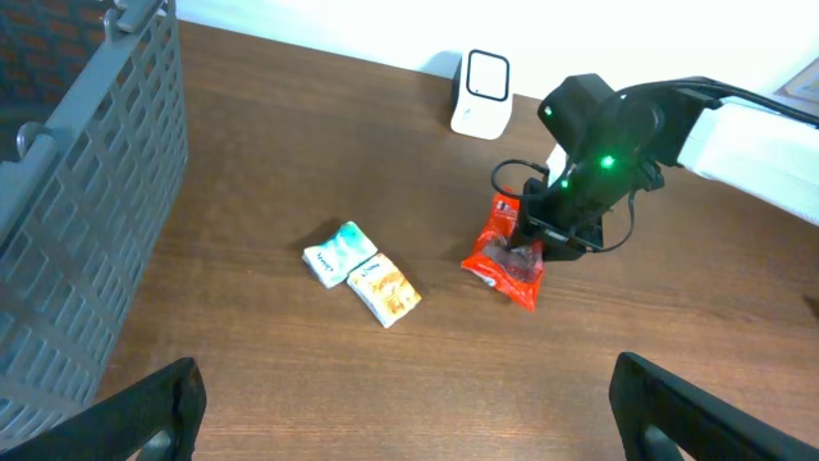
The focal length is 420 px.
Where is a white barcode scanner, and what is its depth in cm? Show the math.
Pixel: (481, 94)
Opposite edges: (480, 137), (483, 51)
Span in pixels = sqrt((483 - 480)**2 + (137 - 51)**2) = 86 px
True span ~ 13.6 cm
Distance from the camera = focal length * true span / span in pixels = 420 * 13.6 / 86 = 66.4 cm
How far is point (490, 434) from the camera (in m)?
0.459
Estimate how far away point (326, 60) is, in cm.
69.8
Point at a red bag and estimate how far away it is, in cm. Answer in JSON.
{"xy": [507, 268], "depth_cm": 52.2}
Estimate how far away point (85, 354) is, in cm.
33.3
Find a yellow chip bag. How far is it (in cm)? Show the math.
Pixel: (376, 281)
Opposite edges: (363, 264), (405, 314)
Span in pixels = sqrt((405 - 363)**2 + (314 - 264)**2) = 65 px
True span ~ 7.6 cm
Distance from the camera = focal length * true span / span in pixels = 420 * 7.6 / 65 = 49.1 cm
